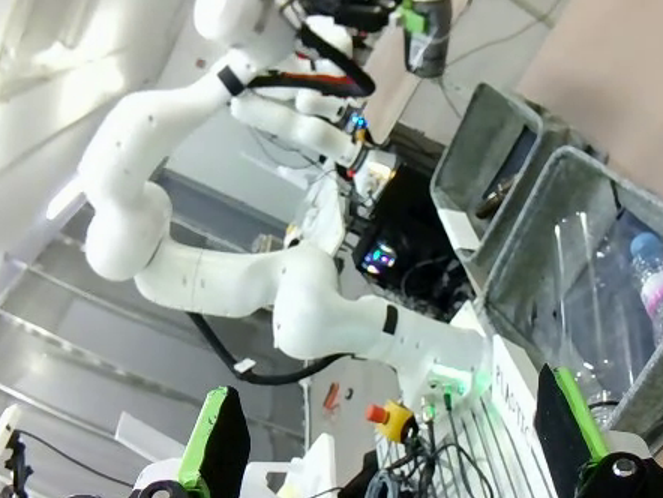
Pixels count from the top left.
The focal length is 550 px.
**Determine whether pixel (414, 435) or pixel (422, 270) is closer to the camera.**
Pixel (414, 435).

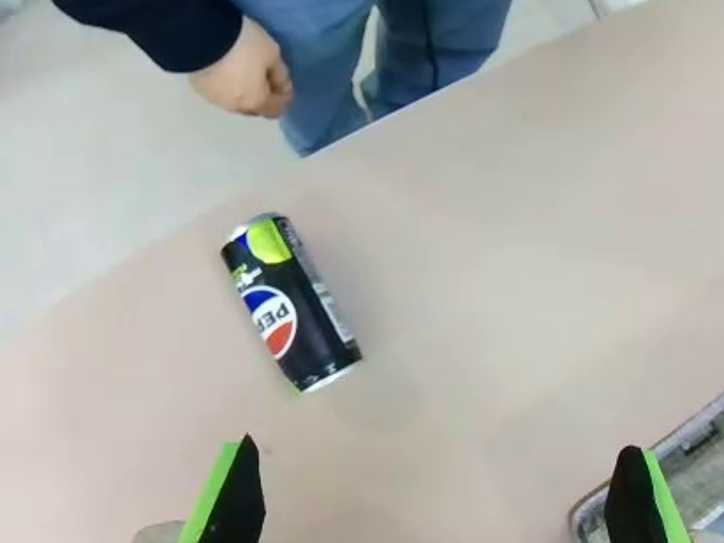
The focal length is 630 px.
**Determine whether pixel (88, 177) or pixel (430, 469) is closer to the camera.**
Pixel (430, 469).

